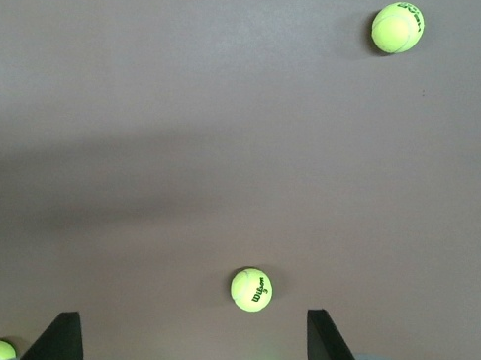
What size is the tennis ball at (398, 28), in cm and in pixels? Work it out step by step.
Actual span ≈ 6.4 cm
Edges: (381, 10), (414, 44)
Apparent span = √((414 - 381)² + (44 - 10)²) = 47 px
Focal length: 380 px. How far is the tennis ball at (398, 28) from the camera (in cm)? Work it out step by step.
Distance from the camera = focal length · actual span / apparent span = 380 · 6.4 / 47 = 51.7 cm
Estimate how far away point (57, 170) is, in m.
0.602
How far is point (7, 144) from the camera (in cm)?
58.9
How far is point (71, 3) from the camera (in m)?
0.539
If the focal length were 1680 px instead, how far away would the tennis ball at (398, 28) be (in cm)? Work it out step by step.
Distance from the camera = focal length · actual span / apparent span = 1680 · 6.4 / 47 = 228.8 cm
